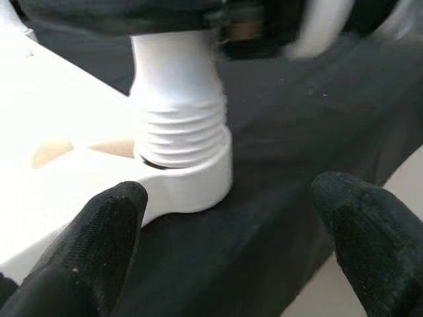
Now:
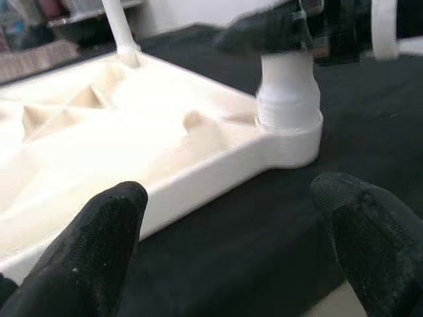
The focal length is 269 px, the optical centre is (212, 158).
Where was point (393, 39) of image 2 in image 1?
moved
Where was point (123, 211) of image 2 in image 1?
on the gripper
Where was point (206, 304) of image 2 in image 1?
out of view
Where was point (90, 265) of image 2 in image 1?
on the gripper
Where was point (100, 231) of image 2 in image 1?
on the gripper
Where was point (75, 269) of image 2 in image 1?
on the gripper
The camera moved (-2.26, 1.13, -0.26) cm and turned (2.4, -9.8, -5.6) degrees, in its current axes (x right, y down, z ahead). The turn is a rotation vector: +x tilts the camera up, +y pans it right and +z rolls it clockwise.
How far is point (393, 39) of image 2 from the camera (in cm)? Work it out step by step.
Same point in image 1: it moved, so can't triangulate
Estimated depth: about 15.4 cm
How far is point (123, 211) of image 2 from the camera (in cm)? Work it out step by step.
Same point in image 1: it moves with the camera, so can't triangulate
Estimated depth: about 7.8 cm
